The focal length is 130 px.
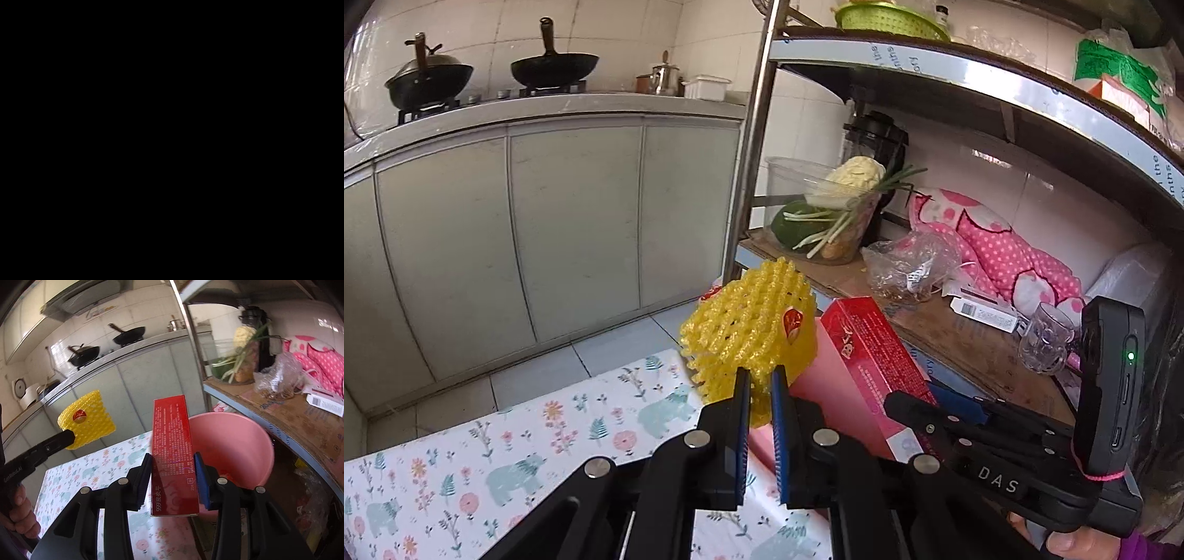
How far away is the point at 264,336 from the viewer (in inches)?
11.62

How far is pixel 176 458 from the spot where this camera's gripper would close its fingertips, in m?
0.011

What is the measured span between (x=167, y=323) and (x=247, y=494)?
1621 millimetres

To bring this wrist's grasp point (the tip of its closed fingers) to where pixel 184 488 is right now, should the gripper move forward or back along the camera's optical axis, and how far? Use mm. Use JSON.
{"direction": "back", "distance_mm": 28}

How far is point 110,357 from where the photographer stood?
76.2 centimetres

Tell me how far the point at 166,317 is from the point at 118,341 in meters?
0.675

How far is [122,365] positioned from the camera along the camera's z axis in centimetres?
82.1

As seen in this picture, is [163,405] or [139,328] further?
[139,328]

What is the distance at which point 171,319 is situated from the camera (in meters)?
1.182

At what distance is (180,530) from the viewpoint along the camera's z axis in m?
0.172

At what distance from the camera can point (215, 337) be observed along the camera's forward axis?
2.805 feet

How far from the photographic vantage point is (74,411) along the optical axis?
0.129 meters

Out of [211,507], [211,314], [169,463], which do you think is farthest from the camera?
[211,314]

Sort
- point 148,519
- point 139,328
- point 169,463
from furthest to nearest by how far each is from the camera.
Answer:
point 139,328 > point 148,519 > point 169,463

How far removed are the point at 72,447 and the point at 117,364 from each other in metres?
0.849

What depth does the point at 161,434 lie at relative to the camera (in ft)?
0.455

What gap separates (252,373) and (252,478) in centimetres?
32.5

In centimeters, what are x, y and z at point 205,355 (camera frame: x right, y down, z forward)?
(12.3, -24.7, 43.3)

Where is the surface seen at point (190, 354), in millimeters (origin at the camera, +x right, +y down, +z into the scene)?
(139, -513, 906)

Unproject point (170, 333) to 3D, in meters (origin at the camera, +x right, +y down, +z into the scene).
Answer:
(-0.016, -0.630, 0.789)

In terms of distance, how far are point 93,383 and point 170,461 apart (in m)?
0.953

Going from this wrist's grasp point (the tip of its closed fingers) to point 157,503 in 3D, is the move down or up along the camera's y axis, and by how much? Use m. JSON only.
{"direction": "down", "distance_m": 0.032}

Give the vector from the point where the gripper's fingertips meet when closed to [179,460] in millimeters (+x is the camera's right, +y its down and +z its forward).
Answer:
(5, -1, -12)

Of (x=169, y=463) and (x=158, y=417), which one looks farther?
(x=158, y=417)

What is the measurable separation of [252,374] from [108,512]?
482 millimetres

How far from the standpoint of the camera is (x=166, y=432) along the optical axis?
13.9 centimetres
